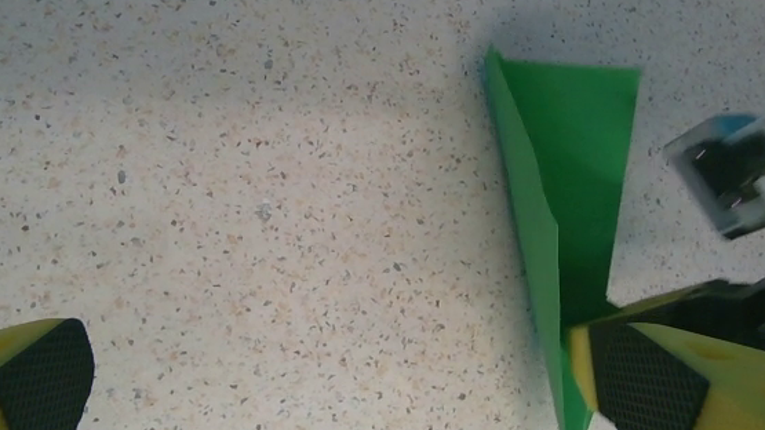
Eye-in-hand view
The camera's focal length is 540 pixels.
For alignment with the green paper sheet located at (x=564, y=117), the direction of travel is right.
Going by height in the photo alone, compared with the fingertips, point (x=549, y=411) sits lower.
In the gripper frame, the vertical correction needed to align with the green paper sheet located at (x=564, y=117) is 50 mm down.
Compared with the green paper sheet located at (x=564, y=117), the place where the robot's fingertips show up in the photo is lower.
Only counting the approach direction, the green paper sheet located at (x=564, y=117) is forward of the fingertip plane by 220 mm.
